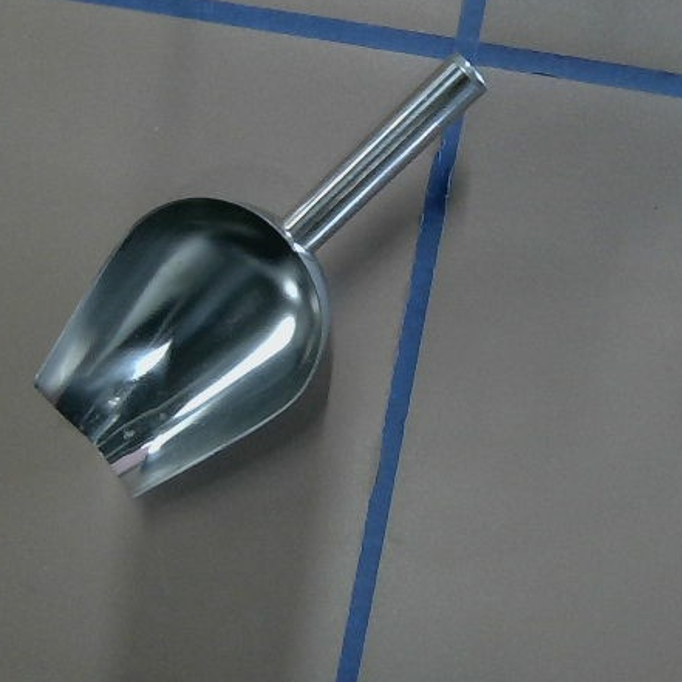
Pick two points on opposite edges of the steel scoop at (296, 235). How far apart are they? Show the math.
True size ≈ 21.6 cm
Edge pixels: (83, 433), (475, 71)
Size in the image = sqrt((475 - 83)^2 + (433 - 71)^2) = 534 px
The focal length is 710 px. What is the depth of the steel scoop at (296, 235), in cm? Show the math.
Depth = focal length * true size / size in the image = 710 * 21.6 / 534 = 28.7 cm
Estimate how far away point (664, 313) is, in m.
0.303
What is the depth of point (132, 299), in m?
0.286
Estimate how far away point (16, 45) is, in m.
0.307
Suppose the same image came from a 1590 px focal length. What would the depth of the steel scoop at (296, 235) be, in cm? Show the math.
Depth = focal length * true size / size in the image = 1590 * 21.6 / 534 = 64.3 cm
